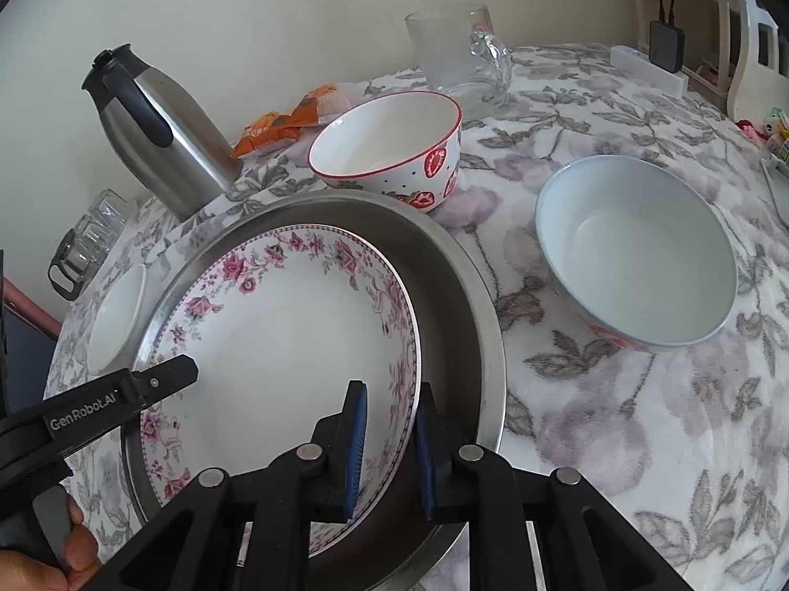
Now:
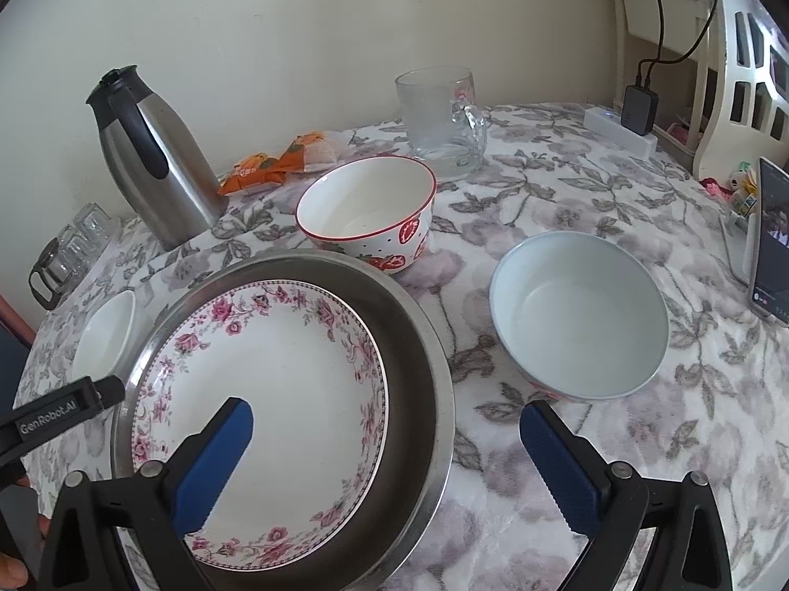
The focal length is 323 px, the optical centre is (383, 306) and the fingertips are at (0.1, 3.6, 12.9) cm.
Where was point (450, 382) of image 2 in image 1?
[497, 328]
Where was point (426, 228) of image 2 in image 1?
[454, 162]
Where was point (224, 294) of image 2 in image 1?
[234, 249]
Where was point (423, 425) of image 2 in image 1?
[464, 387]
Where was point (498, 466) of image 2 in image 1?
[552, 431]
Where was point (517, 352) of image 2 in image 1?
[574, 288]
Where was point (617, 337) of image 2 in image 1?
[679, 276]
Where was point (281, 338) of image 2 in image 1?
[300, 292]
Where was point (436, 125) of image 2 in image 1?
[455, 62]
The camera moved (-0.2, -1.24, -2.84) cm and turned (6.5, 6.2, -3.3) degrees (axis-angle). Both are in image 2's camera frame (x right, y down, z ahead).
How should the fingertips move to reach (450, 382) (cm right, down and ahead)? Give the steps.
In image 1: (497, 328)
Lens distortion: too large to triangulate
Depth by eye ≈ 14.1 cm
Right of the camera ≈ 3.0 cm
Down from the camera ≈ 3.5 cm
Offset = (right, down, depth) - fingertips = (3.0, 3.5, 14.1) - (0.1, 3.6, 12.9) = (2.9, -0.1, 1.2) cm
If I closed now, would that point be between the fingertips? maybe
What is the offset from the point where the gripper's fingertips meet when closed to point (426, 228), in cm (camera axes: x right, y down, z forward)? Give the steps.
In image 1: (454, 162)
Lens distortion: too large to triangulate
Depth by eye ≈ 23.9 cm
Right of the camera ≈ 3.3 cm
Down from the camera ≈ -5.9 cm
Offset = (right, down, depth) - fingertips = (3.3, -5.9, 23.9) - (0.1, 3.6, 12.9) = (3.2, -9.5, 11.0) cm
If I closed now, would that point be between the fingertips? no
